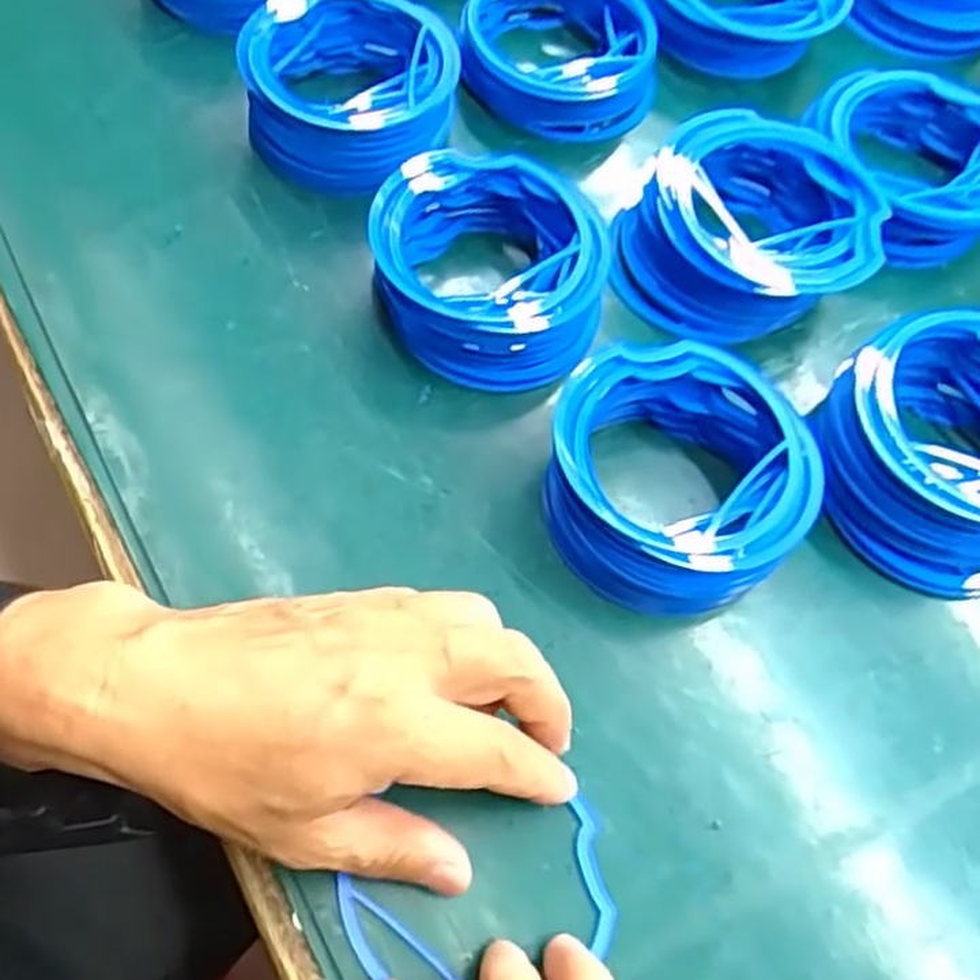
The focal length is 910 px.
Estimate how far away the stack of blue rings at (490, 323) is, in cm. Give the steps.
Endpoints: (488, 154), (488, 392)
True span: about 10.3 cm
Span in pixels = 392 - 154 = 238 px
Distance = focal length * true span / span in pixels = 910 * 10.3 / 238 = 39.4 cm
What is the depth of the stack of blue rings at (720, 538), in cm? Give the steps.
Endpoints: (543, 480), (824, 478)
True span: about 11.0 cm
Span in pixels = sqrt((824 - 543)^2 + (480 - 478)^2) = 281 px
Distance = focal length * true span / span in pixels = 910 * 11.0 / 281 = 35.6 cm
